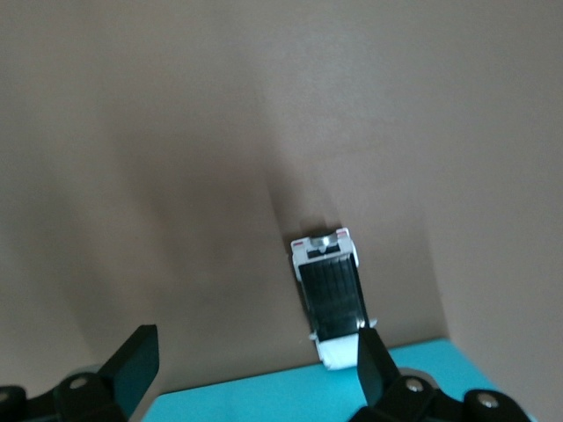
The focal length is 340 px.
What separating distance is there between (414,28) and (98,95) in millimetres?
256

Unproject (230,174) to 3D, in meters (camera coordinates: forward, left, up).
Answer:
(0.287, 0.045, 0.032)

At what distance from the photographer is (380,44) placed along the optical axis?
26.5 centimetres

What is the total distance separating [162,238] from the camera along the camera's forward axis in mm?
300

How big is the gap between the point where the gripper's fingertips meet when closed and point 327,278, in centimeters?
11.8

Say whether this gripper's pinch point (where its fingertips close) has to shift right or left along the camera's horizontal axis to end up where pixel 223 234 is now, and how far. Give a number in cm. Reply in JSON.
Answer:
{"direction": "left", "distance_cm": 4.2}

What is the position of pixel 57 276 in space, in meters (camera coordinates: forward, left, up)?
(0.307, 0.206, -0.058)

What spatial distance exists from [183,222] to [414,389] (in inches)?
9.33

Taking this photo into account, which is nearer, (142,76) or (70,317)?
(142,76)

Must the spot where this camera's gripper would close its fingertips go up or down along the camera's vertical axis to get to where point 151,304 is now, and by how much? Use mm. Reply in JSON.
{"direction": "down", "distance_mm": 26}

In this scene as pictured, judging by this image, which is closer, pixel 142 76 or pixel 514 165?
pixel 142 76

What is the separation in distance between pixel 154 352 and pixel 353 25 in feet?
0.855

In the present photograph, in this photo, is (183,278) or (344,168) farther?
(183,278)

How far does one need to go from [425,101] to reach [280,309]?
220 millimetres

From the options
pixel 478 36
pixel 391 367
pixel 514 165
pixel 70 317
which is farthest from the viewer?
pixel 70 317

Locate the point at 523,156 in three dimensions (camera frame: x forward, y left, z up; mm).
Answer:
(288, -205, 47)

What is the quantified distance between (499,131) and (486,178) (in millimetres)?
40

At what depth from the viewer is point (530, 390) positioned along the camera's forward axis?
345mm

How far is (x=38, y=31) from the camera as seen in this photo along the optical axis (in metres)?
0.260

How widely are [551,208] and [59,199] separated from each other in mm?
431

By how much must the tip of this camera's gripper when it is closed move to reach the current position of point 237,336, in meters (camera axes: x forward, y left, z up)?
(0.159, 0.033, -0.058)

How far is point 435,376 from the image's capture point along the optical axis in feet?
0.903

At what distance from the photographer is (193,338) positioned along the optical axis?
32.3 centimetres

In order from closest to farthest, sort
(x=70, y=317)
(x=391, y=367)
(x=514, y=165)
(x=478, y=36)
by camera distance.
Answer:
(x=391, y=367), (x=478, y=36), (x=514, y=165), (x=70, y=317)

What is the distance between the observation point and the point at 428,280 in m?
0.313

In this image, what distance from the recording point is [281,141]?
281mm

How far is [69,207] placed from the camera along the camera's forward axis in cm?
29.2
